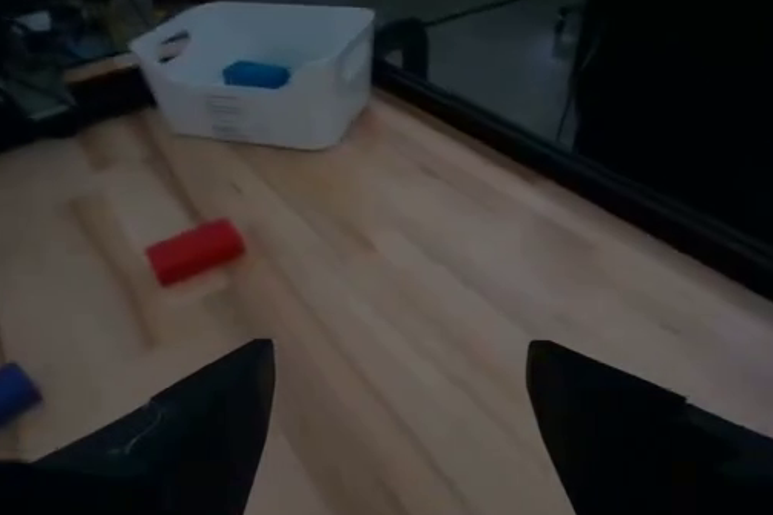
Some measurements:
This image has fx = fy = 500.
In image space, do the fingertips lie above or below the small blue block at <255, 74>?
Below.

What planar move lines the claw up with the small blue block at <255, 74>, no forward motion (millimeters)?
Left: 111 mm; up: 67 mm.

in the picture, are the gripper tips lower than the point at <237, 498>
No.

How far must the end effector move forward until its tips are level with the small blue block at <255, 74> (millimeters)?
427 mm.

